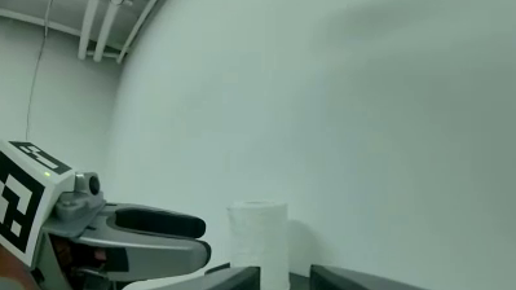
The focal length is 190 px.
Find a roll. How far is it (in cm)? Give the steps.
Position in the image: (259, 244)
Edge pixels: (233, 251), (288, 249)
Size in the image = √((288 − 233)² + (251 − 249)²) = 55 px
Real size ≈ 5.9 cm
Distance from the camera = focal length × real size ÷ size in the image = 190 × 5.9 ÷ 55 = 20.4 cm
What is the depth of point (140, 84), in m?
0.84
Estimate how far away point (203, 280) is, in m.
0.09
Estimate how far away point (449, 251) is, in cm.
15.0
